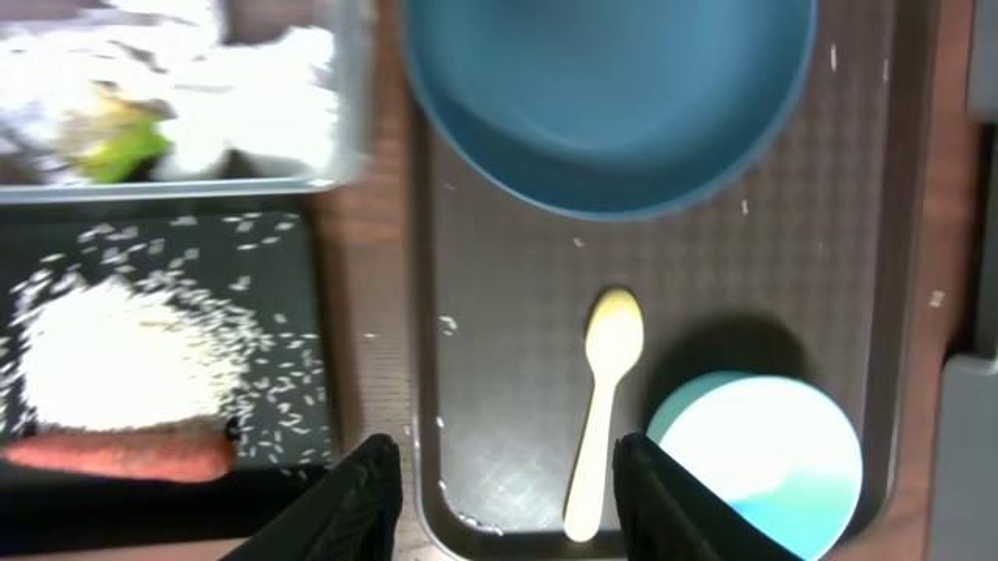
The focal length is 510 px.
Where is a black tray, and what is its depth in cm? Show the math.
Pixel: (767, 275)
Edges: (414, 284), (911, 275)
Apparent span = sqrt((911 - 414)^2 + (284 - 275)^2) = 497 px
Physical span ≈ 30.7 cm
Depth = focal length * physical span / apparent span = 510 * 30.7 / 497 = 31.5 cm
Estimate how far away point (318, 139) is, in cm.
25.3
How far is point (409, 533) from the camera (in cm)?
31.8
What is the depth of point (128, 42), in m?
0.24
